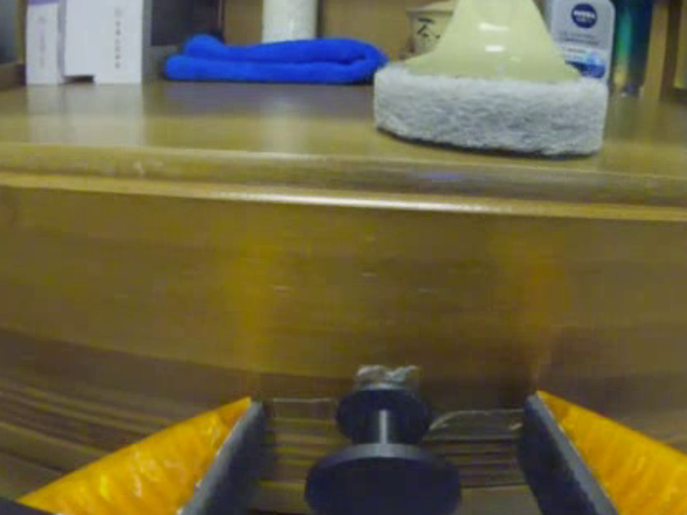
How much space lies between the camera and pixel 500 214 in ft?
0.392

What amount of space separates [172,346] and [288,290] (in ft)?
0.138

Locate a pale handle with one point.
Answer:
[492,77]

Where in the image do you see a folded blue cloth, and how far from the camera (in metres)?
(275, 60), 0.301 metres

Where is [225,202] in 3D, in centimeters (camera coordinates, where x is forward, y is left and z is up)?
(12.3, 2.8, 1.4)

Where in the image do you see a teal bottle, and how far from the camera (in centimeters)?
(633, 24), 36.5 centimeters

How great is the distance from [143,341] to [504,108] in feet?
0.412

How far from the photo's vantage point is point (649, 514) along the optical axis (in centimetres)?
8.1

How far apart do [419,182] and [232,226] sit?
0.151 ft

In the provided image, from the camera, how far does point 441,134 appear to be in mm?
141

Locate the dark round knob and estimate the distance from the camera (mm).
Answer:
(381, 457), 114 mm

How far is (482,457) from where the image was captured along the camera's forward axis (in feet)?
0.509

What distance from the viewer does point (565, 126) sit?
133 mm

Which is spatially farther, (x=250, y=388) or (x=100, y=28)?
(x=100, y=28)

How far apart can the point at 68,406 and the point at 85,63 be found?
0.817 ft

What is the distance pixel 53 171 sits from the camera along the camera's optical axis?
0.421 feet

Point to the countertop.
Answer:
[115,136]

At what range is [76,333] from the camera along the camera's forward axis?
0.481 feet

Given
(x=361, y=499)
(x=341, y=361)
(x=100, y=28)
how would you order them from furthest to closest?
(x=100, y=28) > (x=341, y=361) > (x=361, y=499)

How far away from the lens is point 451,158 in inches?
5.08

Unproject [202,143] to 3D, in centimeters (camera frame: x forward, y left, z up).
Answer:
(13.2, 3.7, 3.3)
